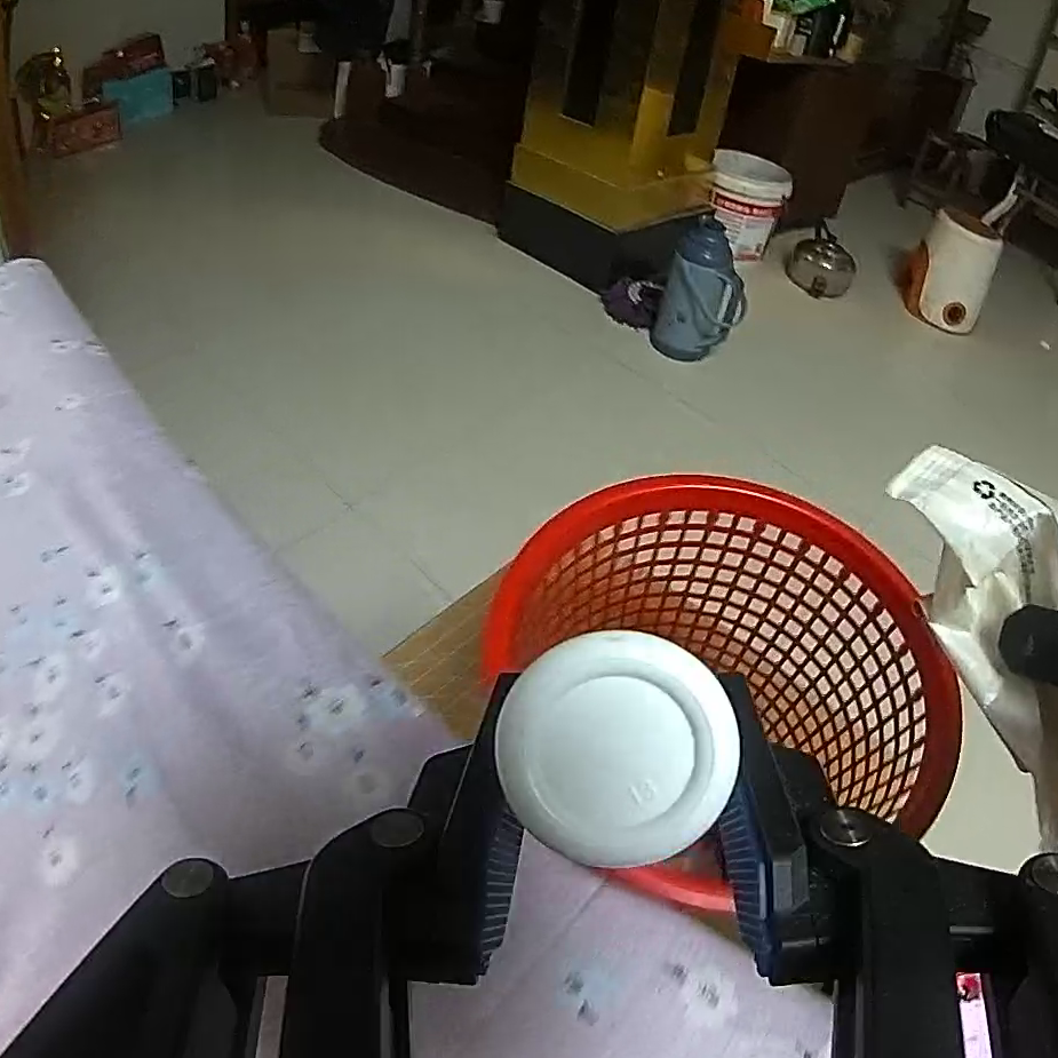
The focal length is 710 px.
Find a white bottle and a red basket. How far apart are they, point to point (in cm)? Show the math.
White bottle: pixel (623, 764), depth ≈ 7.9 cm
Red basket: pixel (809, 575), depth ≈ 36.0 cm
Gap in the image plane ≈ 9.7 cm
Depth gap = 36.0 - 7.9 = 28.1 cm
Distance = √(gap in the image plane² + depth gap²) = √(9.7² + 28.1²) = 29.7 cm
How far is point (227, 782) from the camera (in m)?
0.228
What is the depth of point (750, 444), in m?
1.651
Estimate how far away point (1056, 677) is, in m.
0.150
